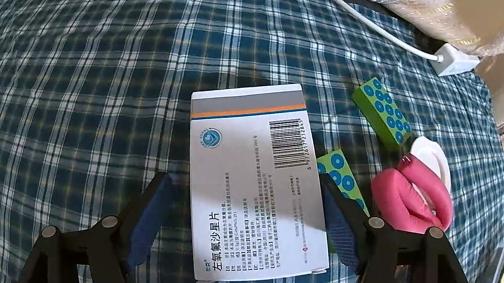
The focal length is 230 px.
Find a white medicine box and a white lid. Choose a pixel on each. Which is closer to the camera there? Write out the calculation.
White medicine box: pixel (255, 181), depth ~ 10.4 cm
White lid: pixel (431, 159), depth ~ 13.8 cm
Comparison: 10.4 < 13.8
Closer to the camera: white medicine box
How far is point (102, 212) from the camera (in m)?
0.103
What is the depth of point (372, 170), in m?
0.148
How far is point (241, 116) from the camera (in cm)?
12.0
